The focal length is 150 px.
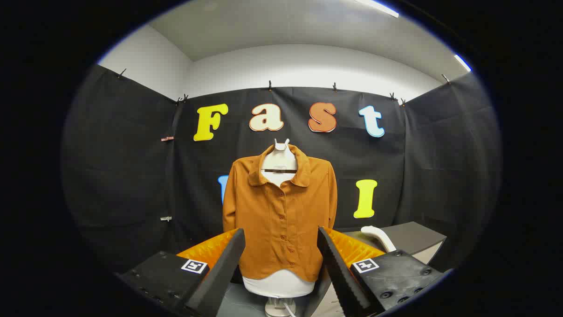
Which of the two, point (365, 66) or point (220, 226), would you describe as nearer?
point (220, 226)

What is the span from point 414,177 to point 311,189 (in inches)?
35.98

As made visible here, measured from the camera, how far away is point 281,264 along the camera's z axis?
1.545ft

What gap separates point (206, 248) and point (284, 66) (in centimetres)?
144.3

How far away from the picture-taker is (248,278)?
17.84 inches

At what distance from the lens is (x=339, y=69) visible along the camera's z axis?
3.554 feet

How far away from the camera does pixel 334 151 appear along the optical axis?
0.949 m

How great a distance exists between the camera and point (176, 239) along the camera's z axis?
0.857 m

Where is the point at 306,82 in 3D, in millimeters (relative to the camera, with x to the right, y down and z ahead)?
(195, -698, 1067)

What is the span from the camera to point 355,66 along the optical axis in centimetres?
108.7

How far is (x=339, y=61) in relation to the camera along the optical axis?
3.623 ft

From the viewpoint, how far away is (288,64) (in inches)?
43.83

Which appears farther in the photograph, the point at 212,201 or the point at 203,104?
the point at 203,104

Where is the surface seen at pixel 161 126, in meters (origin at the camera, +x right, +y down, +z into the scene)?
(-0.907, -0.291, 0.862)

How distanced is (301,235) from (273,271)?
23.1 centimetres

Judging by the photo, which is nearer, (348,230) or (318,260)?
(318,260)

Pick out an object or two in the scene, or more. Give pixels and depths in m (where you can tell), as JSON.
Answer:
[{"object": "grey table", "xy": [415, 242]}, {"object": "white mannequin torso", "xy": [279, 284]}, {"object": "orange shirt", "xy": [279, 216], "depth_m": 0.522}, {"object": "white garment steamer", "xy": [384, 237], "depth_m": 0.402}]

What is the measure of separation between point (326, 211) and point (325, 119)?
0.714m
